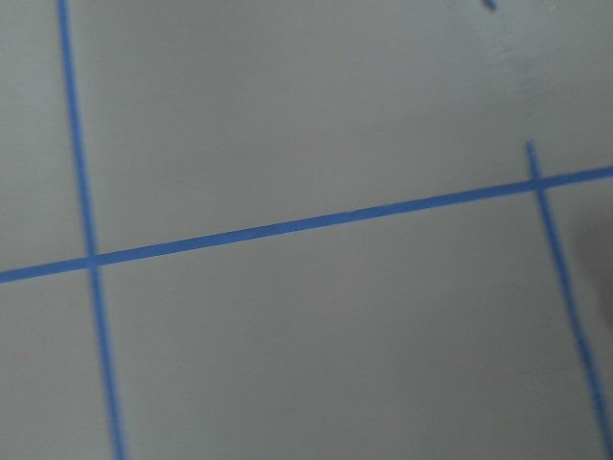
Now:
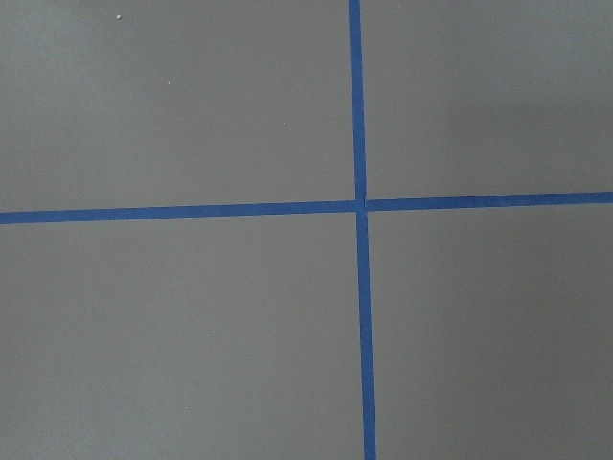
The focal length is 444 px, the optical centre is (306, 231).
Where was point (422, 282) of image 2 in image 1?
[157, 328]
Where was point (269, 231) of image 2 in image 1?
[9, 297]
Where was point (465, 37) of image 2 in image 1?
[175, 97]
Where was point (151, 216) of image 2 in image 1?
out of view
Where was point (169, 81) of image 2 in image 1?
out of view
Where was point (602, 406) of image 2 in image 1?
[350, 433]
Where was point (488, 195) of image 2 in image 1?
[211, 235]
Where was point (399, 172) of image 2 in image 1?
[126, 226]
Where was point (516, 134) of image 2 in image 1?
[231, 176]
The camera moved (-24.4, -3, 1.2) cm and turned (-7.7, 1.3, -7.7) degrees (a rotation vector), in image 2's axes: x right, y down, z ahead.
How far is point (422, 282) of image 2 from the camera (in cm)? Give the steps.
In image 1: (157, 328)
Lens distortion: small
Without the rotation = (157, 328) rotated by (7.7, -1.3, 7.7) degrees = (141, 246)
Shift in x = 141 - 422 = -281 px
Pixels from centre = 141 - 306 = -165 px
Depth = (focal length × move right - pixels from centre × move ahead) / shift = (444 × (-24.4) - (-165) × 1.2) / (-281) = (-10833.6 - (-198)) / (-281) = -10635.6 / (-281) = 37.8 cm
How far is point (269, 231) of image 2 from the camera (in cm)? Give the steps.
In image 1: (9, 297)
Lens distortion: small
Without the rotation = (9, 297) rotated by (7.7, -1.3, 7.7) degrees = (-7, 196)
Shift in x = -7 - 269 = -276 px
Pixels from centre = -7 - 306 = -313 px
Depth = (focal length × move right - pixels from centre × move ahead) / shift = (444 × (-24.4) - (-313) × 1.2) / (-276) = (-10833.6 - (-375.6)) / (-276) = -10458 / (-276) = 37.9 cm
